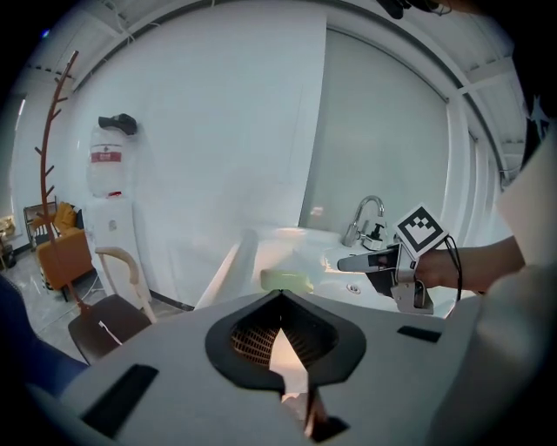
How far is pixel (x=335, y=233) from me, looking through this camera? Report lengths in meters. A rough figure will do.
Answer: About 0.67 m.
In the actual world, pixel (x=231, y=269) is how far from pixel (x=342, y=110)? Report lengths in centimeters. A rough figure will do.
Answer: I'd say 102 cm.
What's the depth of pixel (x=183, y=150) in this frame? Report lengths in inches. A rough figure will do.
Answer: Maybe 22 in.
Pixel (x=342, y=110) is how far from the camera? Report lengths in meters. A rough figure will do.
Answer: The depth is 0.63 m.
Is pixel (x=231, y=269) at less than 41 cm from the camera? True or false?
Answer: True
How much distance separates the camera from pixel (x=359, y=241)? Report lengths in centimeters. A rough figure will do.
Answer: The camera is 63 cm from pixel (x=359, y=241).
